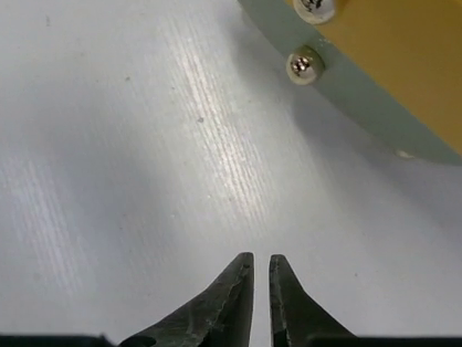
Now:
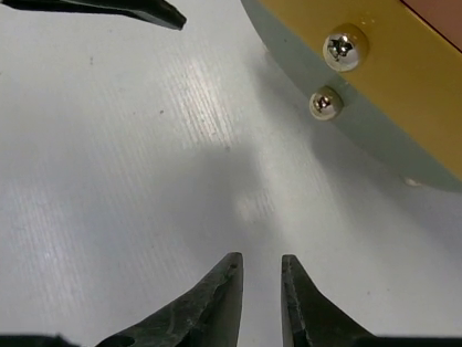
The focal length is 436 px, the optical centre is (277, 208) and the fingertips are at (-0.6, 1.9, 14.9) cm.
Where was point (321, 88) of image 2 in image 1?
[299, 47]
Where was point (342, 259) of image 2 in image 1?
[327, 238]
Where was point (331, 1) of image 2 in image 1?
out of view
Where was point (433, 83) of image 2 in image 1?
[423, 36]
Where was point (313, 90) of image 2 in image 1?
[290, 50]
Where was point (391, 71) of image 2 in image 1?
[374, 22]
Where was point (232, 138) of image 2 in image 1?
[206, 108]
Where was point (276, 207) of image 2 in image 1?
[255, 182]
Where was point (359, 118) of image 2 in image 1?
[343, 82]
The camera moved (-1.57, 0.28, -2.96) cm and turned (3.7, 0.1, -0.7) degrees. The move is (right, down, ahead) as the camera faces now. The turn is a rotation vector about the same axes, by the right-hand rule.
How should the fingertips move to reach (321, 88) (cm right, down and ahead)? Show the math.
In image 1: (299, 47)
Lens distortion: small
Corrected for the turn = (299, 47) rotated by (-3.7, -0.1, 0.7) degrees = (300, 79)
Parallax in x = 300 − 321 = -21 px
Pixels from centre = 300 − 277 = 23 px
Depth = (focal length × move right − pixels from centre × move ahead) / parallax = (436 × (-1.57) − 23 × (-2.96)) / (-21) = (-684.52 − (-68.08)) / (-21) = -616.44 / (-21) = 29.4 cm
Right of the camera = (x − centre x) × depth / focal length = (321 − 277) × 29.4 / 436 = 3.0 cm
Down from the camera = (y − centre y) × depth / focal length = (88 − 208) × 29.4 / 436 = -8.1 cm
Offset = (right, down, depth) − fingertips = (3.0, -8.1, 29.4) − (-0.6, 1.9, 14.9) = (3.6, -10.0, 14.5) cm
Would closing now pinch that exact spot? no
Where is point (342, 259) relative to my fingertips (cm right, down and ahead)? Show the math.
In image 1: (327, 238)
Lens distortion: small
Corrected for the turn = (327, 238) rotated by (-3.7, -0.1, 0.7) degrees = (326, 267)
Parallax in x = 326 − 342 = -16 px
Pixels from centre = 326 − 277 = 49 px
Depth = (focal length × move right − pixels from centre × move ahead) / parallax = (436 × (-1.57) − 49 × (-2.96)) / (-16) = (-684.52 − (-145.04)) / (-16) = -539.48 / (-16) = 33.7 cm
Right of the camera = (x − centre x) × depth / focal length = (342 − 277) × 33.7 / 436 = 5.0 cm
Down from the camera = (y − centre y) × depth / focal length = (259 − 208) × 33.7 / 436 = 3.9 cm
Offset = (right, down, depth) − fingertips = (5.0, 3.9, 33.7) − (-0.6, 1.9, 14.9) = (5.6, 2.0, 18.8) cm
Would closing now pinch that exact spot? no
